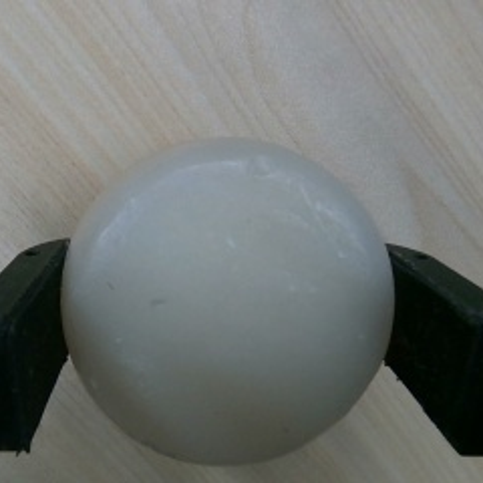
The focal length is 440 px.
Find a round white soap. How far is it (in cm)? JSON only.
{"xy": [230, 288], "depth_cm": 7.5}
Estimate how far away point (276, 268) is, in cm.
7.5
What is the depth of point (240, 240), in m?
0.07
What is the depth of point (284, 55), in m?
0.12
